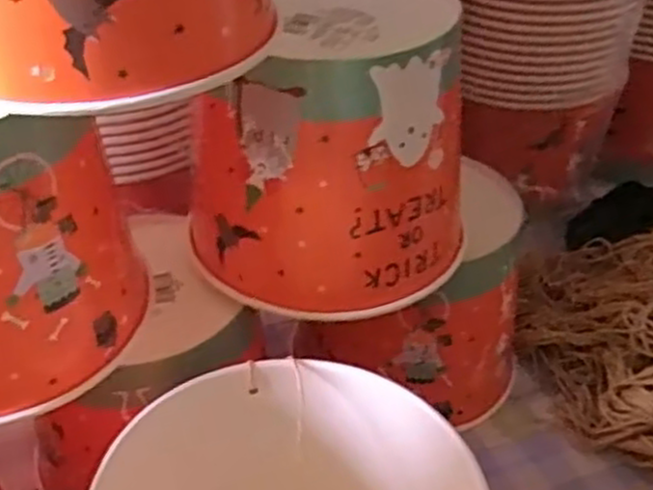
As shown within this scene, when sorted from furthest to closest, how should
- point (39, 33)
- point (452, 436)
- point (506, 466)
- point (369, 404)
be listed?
point (506, 466)
point (369, 404)
point (452, 436)
point (39, 33)

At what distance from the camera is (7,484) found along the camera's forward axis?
468 millimetres

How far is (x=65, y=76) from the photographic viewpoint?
0.913 feet

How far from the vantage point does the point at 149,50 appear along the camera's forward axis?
0.926ft

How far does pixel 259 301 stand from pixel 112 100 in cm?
14.9

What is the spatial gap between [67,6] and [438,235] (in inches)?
8.62

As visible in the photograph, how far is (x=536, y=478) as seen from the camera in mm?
474

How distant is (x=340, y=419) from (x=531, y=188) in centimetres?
31.8

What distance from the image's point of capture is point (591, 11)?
1.759ft

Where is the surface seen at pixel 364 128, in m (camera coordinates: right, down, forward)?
(0.017, -0.052, 0.346)

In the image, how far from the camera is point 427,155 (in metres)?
0.37

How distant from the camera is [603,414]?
0.50 meters

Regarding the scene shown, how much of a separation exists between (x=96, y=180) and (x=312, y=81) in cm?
10.5

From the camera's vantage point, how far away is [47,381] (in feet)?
1.11

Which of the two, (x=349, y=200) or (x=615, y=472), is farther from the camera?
(x=615, y=472)

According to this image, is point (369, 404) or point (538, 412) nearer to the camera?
point (369, 404)

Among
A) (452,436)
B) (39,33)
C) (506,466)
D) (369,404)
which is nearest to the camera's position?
(39,33)

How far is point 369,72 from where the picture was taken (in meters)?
0.33

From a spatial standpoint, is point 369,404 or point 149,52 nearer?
point 149,52

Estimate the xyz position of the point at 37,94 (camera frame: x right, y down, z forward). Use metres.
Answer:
(-0.109, -0.056, 0.282)

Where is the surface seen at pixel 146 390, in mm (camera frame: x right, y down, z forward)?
(-92, 74, 381)

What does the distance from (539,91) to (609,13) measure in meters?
0.07

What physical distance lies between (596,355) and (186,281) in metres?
0.29
